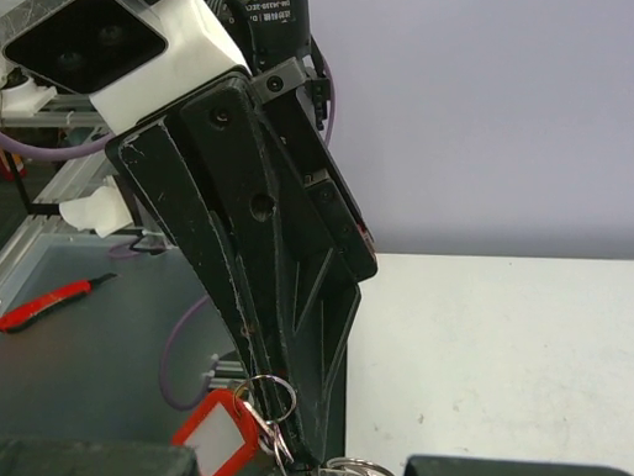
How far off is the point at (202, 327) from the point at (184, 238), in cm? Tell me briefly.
A straight line from the point at (184, 238) to the point at (202, 327) would be 53.8cm long.

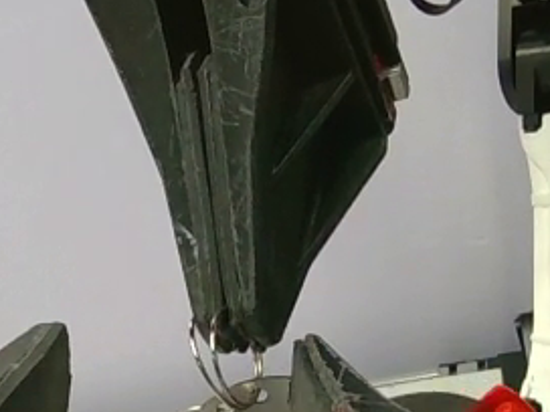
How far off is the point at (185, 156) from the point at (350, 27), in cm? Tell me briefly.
A straight line from the point at (350, 27) to the point at (185, 156) would be 5.8cm long.

